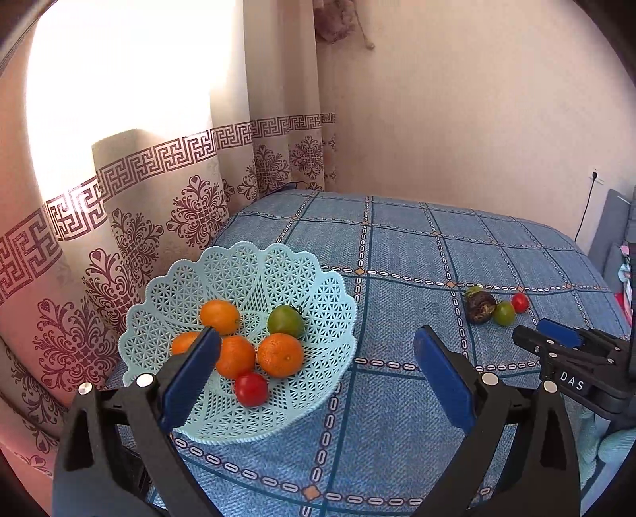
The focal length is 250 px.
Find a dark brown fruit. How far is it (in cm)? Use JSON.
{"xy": [481, 306], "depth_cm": 22.2}
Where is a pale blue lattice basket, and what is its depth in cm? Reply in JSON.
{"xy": [318, 286], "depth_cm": 24.6}
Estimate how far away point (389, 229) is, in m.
0.398
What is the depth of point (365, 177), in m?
1.094
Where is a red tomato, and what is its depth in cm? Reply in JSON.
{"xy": [251, 389], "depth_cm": 16.7}
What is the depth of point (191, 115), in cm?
30.5
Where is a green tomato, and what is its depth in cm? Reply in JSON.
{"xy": [285, 320], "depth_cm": 21.9}
